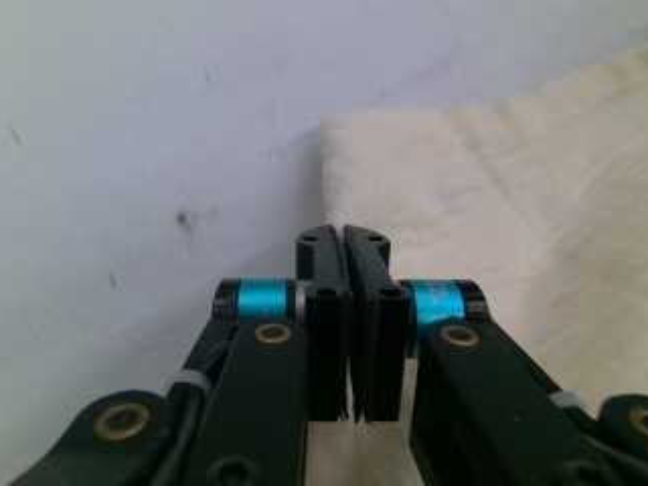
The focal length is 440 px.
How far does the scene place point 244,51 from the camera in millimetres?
154

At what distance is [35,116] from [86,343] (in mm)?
69

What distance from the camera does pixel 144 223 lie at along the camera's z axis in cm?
11.9

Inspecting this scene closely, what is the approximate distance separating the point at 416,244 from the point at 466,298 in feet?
0.184

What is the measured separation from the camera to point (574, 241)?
168 millimetres

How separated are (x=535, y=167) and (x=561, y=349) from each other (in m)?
0.074

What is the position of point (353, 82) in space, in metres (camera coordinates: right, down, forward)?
(0.011, -0.060, 0.164)

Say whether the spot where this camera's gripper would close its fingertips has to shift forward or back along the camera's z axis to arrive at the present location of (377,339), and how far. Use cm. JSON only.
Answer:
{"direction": "back", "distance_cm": 3.5}

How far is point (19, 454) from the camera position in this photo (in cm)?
9.0

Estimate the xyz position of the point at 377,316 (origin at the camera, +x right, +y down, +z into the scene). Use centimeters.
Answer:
(0.9, 1.3, 7.8)

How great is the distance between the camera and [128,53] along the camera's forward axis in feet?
0.457

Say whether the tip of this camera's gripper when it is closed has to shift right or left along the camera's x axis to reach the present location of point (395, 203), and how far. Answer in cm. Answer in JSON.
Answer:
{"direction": "right", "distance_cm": 2.0}

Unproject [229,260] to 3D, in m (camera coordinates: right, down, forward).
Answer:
(-0.027, 0.005, 0.122)

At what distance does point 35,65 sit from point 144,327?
3.50 inches

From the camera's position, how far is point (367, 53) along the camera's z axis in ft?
0.564

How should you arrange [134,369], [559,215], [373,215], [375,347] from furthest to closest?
[559,215]
[373,215]
[134,369]
[375,347]

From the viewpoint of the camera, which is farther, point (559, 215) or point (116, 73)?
point (559, 215)

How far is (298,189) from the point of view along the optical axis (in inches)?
5.35

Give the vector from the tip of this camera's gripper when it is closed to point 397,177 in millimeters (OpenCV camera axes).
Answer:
(22, -29, 34)

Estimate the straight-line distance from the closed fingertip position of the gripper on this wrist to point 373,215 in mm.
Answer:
28

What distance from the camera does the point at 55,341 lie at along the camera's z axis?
101 millimetres

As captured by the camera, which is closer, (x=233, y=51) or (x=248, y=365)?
(x=248, y=365)

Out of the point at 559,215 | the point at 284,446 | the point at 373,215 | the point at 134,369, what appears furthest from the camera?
the point at 559,215

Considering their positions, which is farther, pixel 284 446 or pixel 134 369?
pixel 134 369

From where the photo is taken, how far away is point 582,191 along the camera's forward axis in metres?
0.179

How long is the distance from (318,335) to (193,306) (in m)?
0.049

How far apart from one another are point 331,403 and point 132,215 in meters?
0.076
